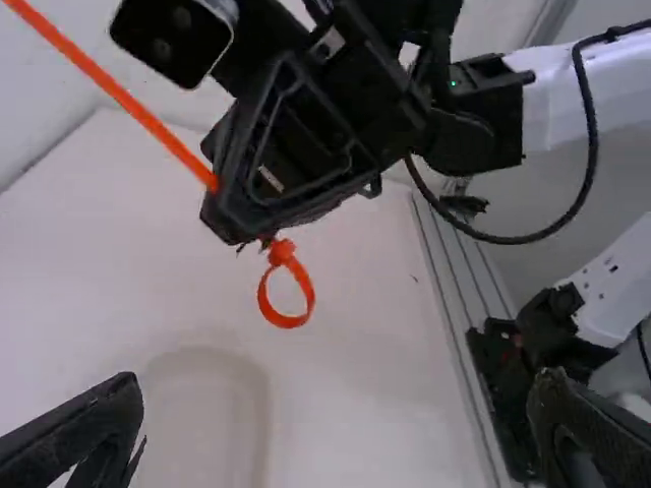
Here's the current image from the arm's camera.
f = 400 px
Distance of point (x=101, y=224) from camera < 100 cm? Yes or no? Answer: yes
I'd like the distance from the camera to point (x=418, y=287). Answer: roughly 67.2 cm
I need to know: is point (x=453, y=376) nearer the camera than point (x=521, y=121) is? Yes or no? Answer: no
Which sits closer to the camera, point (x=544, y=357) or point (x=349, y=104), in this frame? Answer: point (x=349, y=104)
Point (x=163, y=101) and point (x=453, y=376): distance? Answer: roughly 75.8 cm
